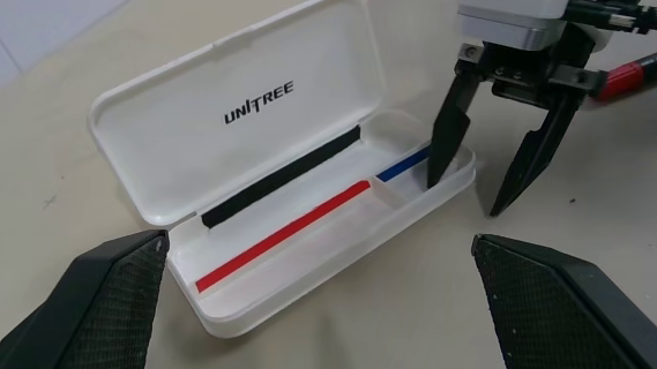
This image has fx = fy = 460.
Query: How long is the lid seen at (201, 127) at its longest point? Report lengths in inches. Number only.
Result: 7.2
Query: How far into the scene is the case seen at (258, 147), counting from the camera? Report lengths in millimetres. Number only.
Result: 298
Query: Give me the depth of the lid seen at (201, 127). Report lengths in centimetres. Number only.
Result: 27.1
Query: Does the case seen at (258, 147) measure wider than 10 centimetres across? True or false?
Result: True
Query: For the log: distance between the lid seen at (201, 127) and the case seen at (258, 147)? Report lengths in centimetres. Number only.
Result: 4.2
